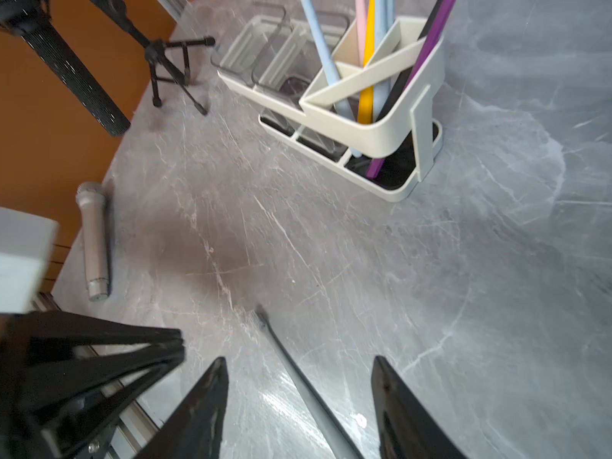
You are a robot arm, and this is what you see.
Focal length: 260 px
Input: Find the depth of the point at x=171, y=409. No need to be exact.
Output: 12 inches.
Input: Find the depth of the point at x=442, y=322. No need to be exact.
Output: 8 inches.
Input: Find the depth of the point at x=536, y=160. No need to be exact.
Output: 8 inches.
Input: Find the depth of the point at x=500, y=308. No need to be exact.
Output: 8 inches.
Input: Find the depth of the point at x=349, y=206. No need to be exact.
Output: 11 inches.
